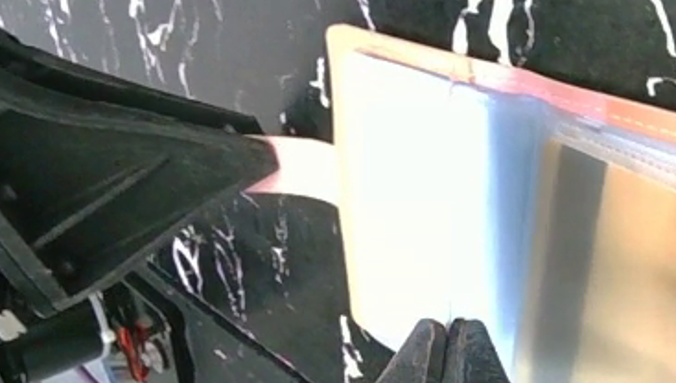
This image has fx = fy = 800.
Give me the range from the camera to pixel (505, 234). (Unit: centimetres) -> 19.8 cm
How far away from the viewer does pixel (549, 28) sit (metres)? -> 0.181 m
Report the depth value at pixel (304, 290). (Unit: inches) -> 12.5 in
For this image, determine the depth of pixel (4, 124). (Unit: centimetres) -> 24.3 cm
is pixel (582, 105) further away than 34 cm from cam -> no
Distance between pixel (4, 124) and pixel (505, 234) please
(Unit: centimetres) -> 14.3 cm
